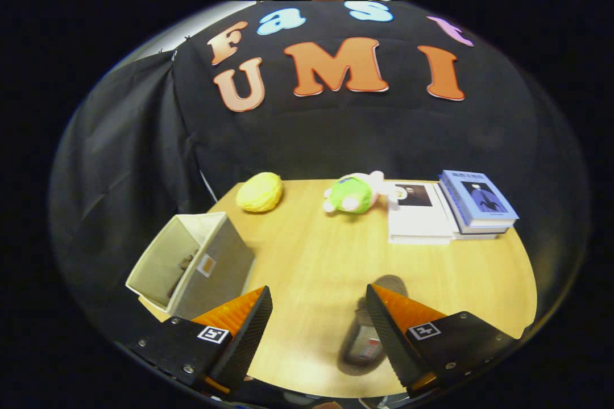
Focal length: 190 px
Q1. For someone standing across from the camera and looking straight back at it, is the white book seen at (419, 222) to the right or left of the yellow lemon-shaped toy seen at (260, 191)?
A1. left

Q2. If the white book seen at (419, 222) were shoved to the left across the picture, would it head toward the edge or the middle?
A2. the middle

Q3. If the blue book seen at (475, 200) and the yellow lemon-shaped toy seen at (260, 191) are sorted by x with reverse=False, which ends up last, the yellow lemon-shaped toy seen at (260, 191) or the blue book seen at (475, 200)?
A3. the blue book

